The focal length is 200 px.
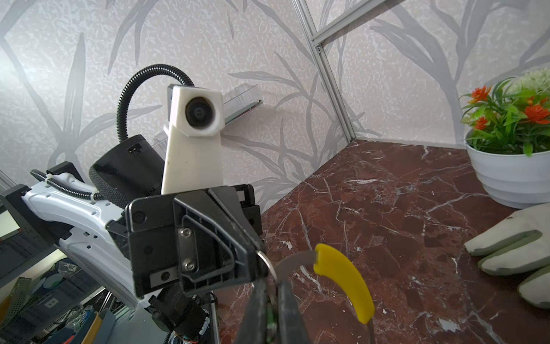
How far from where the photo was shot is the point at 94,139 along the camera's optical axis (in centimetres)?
59.4

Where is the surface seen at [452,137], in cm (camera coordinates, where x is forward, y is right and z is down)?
(56.5, 48.0, -8.6)

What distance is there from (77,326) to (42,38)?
0.76m

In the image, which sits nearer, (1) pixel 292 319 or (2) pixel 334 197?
(1) pixel 292 319

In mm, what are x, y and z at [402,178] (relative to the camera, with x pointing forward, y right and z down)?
(541, 332, 16)

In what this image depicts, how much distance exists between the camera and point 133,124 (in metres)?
0.62

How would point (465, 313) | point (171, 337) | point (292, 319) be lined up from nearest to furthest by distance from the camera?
point (292, 319)
point (465, 313)
point (171, 337)

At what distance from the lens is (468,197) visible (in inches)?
16.16

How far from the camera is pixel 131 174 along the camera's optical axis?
0.19m

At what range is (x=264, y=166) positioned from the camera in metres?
0.81

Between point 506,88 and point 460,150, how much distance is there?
0.25 metres

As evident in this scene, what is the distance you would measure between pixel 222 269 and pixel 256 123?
2.265ft

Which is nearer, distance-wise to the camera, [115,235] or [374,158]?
[115,235]

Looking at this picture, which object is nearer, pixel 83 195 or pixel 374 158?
pixel 83 195

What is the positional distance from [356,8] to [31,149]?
968mm

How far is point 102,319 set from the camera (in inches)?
24.75

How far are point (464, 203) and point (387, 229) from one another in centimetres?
14.2

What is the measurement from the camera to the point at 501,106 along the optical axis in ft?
0.98

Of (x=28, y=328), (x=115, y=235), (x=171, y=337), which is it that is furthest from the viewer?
(x=28, y=328)

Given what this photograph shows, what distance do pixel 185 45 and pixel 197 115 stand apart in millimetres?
630

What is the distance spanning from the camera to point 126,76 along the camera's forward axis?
1.950 feet

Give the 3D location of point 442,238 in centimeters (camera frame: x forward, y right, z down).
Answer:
(37.3, 30.0, 11.1)

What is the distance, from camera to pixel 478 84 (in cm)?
45.9
